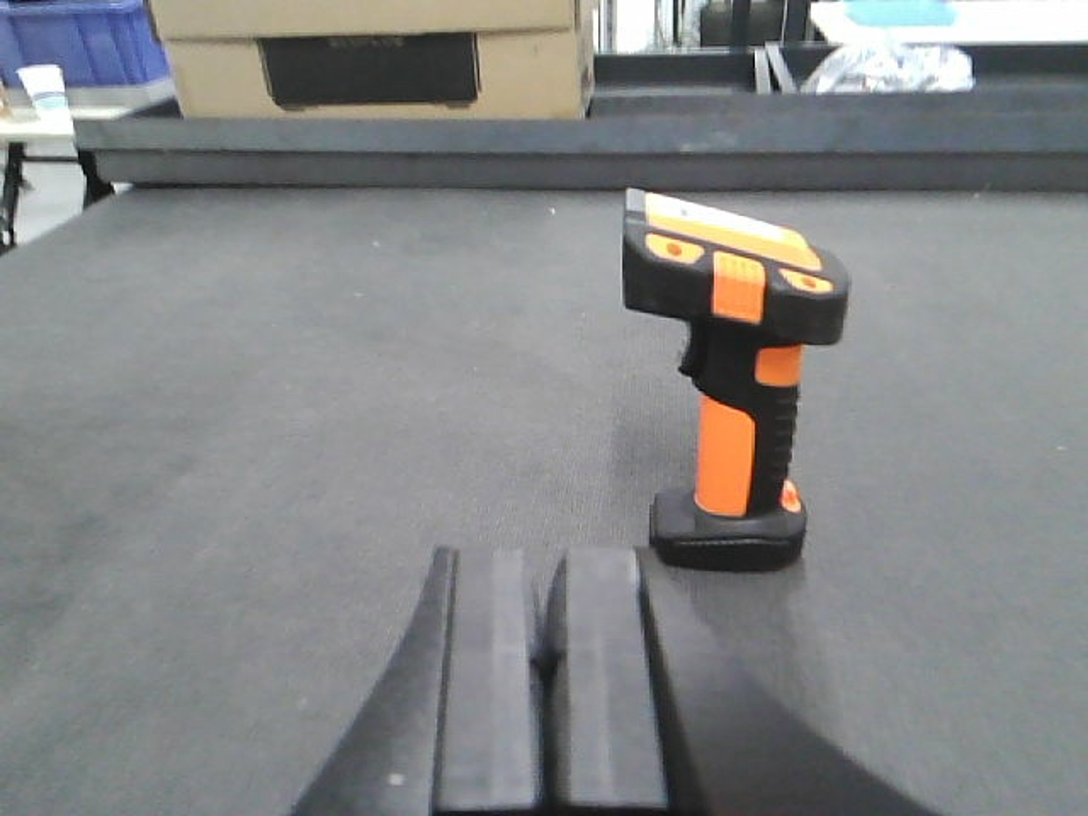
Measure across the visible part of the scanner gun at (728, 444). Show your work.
Physical span ~ 17.6 cm
Edge pixels: (724, 570), (737, 215)
Apparent span = sqrt((737 - 724)**2 + (570 - 215)**2) = 355 px
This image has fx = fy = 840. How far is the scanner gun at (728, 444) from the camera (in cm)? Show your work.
Depth = focal length * physical span / apparent span = 840 * 17.6 / 355 = 41.6 cm
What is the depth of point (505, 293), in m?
0.730
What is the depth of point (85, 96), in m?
1.632
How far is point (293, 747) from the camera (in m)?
0.349
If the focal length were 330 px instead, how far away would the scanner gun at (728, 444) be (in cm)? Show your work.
Depth = focal length * physical span / apparent span = 330 * 17.6 / 355 = 16.4 cm
